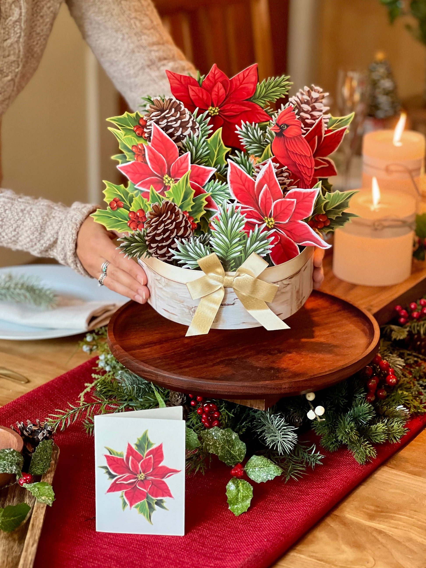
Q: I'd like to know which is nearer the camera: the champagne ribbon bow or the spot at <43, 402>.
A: the champagne ribbon bow
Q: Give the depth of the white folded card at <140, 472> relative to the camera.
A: 912 mm
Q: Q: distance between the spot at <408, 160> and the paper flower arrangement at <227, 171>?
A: 582 mm
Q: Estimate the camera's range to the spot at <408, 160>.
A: 1521 mm
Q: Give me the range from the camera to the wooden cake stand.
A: 1020 mm
